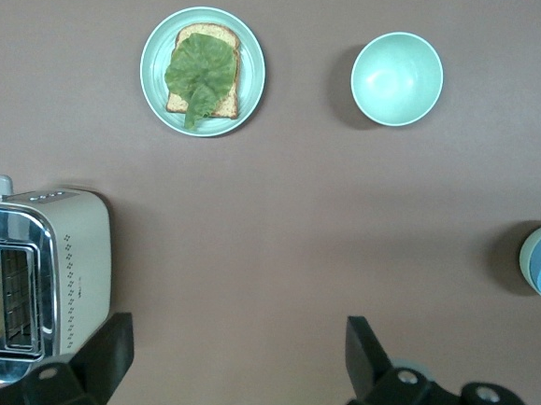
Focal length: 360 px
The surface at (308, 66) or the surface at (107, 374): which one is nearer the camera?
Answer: the surface at (107, 374)
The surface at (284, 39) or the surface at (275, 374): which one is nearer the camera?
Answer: the surface at (284, 39)
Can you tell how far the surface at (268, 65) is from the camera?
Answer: ~586 millimetres
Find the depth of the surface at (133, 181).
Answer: ~619 millimetres
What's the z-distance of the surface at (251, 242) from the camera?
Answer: ~632 millimetres
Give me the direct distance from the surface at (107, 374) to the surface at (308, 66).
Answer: ~552 millimetres
